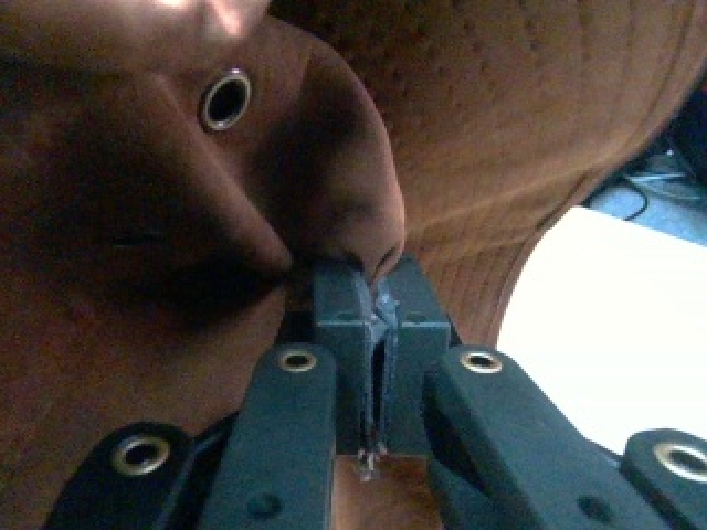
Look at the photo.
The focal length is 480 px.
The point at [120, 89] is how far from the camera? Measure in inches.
3.1 inches
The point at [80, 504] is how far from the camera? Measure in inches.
1.9 inches
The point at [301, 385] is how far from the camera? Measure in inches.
2.7 inches
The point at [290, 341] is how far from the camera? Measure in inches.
3.4 inches
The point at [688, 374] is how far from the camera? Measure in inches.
14.5 inches
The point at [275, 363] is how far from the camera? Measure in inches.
2.9 inches
